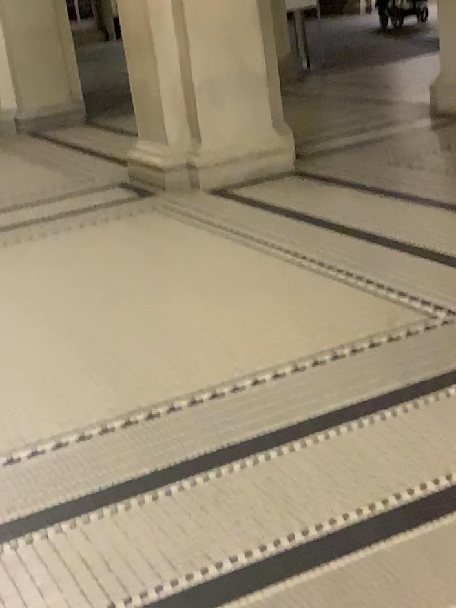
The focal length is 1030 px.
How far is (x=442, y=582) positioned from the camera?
2.30 metres

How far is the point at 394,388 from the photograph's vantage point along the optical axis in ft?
11.0

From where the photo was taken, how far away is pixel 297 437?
10.2 feet

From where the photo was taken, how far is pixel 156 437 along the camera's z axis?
3230 mm

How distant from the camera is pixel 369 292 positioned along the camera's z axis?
4.30 meters

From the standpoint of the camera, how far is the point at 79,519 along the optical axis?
9.15 feet

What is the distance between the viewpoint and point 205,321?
4.22 m

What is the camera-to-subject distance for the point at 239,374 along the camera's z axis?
3639 millimetres

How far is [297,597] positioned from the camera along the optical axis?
2311 mm
